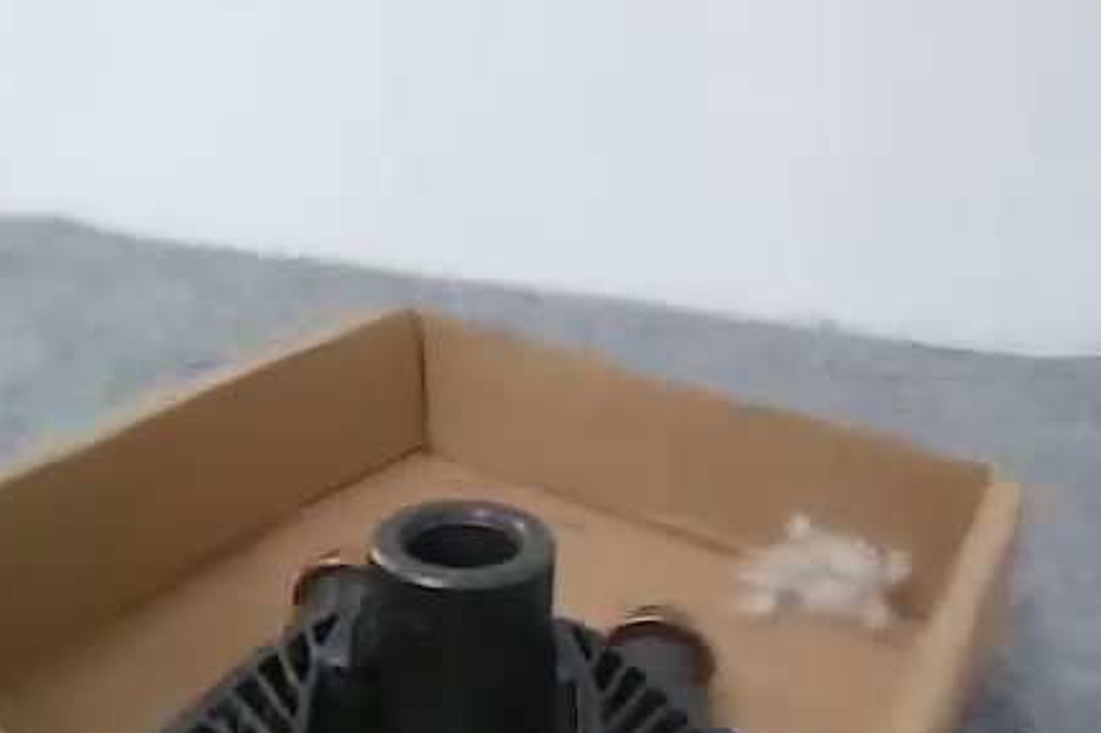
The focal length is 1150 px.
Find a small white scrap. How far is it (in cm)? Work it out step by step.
Pixel: (823, 573)
Endpoints: (755, 557), (889, 608)
Apparent size = sqrt((889 - 755)**2 + (608 - 557)**2) = 143 px
Physical size ~ 3.0 cm
Distance = focal length * physical size / apparent size = 1150 * 3.0 / 143 = 24.1 cm
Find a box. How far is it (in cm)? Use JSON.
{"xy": [19, 624], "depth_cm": 21.1}
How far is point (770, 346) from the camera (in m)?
0.390
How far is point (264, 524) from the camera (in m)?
0.263
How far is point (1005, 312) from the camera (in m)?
0.395
